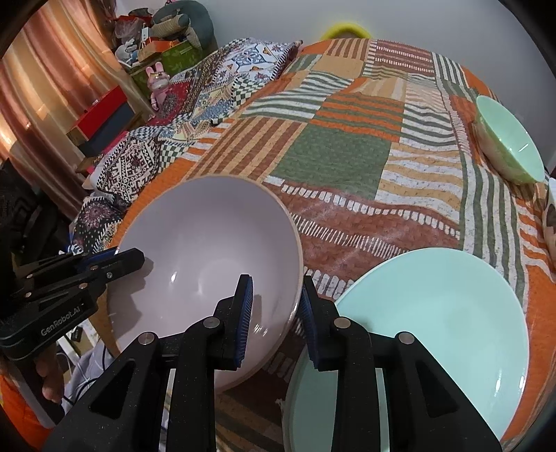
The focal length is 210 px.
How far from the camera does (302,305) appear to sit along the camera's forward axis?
0.096 m

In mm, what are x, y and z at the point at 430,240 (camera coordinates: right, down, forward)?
(119, 7, 130)

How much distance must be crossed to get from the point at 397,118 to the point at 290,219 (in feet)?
0.754

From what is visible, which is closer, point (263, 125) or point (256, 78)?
point (263, 125)

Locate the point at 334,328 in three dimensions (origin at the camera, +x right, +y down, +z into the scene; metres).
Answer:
(0.023, 0.036, 0.071)

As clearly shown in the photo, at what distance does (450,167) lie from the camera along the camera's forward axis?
0.149 m

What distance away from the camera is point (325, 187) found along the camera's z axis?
18.9 cm

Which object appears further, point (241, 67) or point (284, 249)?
point (241, 67)

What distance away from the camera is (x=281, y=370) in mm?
120

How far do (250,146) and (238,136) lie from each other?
3.2 cm

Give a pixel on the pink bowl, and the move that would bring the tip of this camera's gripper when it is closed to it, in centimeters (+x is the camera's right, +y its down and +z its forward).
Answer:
(208,250), offset (-5.4, -2.0, 4.3)

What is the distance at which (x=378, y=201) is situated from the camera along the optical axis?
16.5 centimetres

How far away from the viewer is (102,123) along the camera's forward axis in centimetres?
56.6

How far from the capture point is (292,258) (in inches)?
4.34

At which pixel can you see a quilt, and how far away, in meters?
(330, 153), 0.213 meters

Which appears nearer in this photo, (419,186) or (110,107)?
(419,186)

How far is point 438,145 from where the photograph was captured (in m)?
0.175

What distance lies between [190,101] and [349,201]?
654 mm

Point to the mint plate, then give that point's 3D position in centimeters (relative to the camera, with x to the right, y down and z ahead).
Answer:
(434, 313), at (10.6, 5.4, 10.3)

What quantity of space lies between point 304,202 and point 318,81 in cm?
36.7
